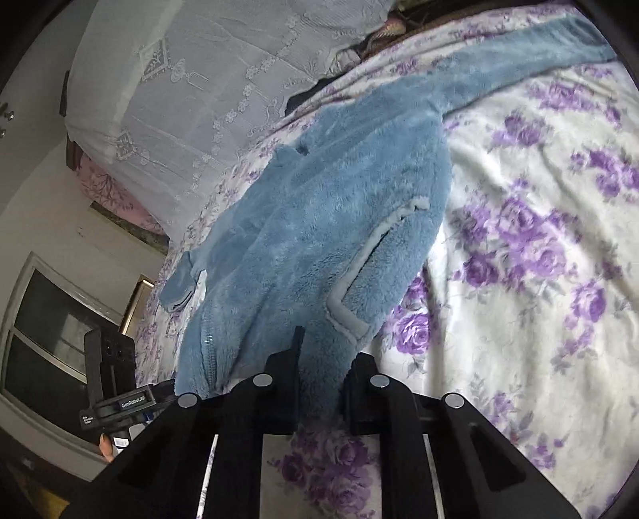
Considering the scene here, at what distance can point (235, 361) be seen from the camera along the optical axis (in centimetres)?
14.8

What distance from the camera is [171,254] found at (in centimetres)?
103.8

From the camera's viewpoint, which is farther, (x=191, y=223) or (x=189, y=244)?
(x=191, y=223)

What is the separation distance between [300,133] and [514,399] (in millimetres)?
539

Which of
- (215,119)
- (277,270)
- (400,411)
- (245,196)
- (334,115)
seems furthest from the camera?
(215,119)

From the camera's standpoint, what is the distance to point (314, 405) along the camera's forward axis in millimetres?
95

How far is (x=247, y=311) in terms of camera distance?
15.6cm

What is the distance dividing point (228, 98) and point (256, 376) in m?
0.863

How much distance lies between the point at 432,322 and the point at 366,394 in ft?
0.144

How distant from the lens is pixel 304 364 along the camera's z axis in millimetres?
101

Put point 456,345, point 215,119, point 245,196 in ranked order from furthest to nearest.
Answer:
point 215,119 > point 245,196 > point 456,345

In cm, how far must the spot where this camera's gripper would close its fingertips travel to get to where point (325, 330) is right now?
2.6

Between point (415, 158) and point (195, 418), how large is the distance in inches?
6.87

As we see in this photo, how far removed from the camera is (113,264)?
4.307 ft

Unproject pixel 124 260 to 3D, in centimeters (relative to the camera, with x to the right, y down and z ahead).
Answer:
(-143.9, -8.6, 137.4)

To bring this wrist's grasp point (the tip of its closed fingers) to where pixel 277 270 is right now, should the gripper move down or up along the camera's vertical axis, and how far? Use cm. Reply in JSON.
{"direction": "up", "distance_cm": 3.8}

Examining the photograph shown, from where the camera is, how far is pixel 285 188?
28.2cm

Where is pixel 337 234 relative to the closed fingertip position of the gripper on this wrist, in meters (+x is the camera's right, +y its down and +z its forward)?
(0.008, -0.059, 0.017)

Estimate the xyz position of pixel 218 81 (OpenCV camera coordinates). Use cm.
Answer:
(-33.1, -61.6, 56.2)

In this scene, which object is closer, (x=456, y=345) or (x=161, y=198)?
(x=456, y=345)

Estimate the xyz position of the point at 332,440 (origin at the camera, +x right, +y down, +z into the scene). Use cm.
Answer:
(0.5, 7.7, 9.4)

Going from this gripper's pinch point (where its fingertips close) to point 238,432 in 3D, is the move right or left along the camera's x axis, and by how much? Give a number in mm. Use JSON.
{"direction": "left", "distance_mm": 24}

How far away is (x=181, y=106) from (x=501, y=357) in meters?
1.009

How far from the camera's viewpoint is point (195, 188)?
0.921 meters

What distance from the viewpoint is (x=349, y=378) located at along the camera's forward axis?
0.089m

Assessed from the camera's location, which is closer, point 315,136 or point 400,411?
point 400,411

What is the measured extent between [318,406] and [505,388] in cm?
7.8
